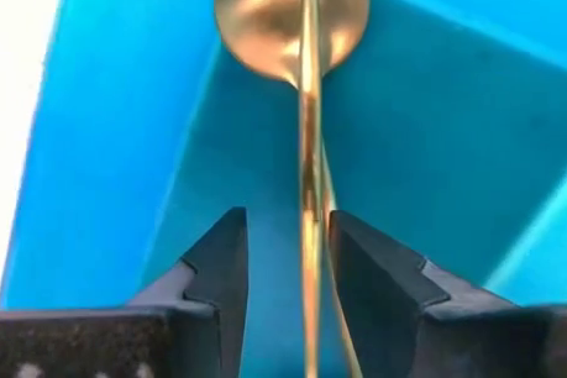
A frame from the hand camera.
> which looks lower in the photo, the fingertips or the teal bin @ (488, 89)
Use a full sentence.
The fingertips are lower in the photo.
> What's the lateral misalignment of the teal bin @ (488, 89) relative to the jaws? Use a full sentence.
Seen from the wrist camera, the teal bin is offset from the fingertips by 52mm right.
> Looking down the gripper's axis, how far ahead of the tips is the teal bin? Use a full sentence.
Along the tool axis, the teal bin sits beyond the tool tip by 13mm.
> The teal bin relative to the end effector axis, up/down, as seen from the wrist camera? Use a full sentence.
In the eye-in-hand camera, the up/down gap between the gripper's aim and the teal bin is 34mm up.
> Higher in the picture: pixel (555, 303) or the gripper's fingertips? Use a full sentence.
The gripper's fingertips are higher in the picture.
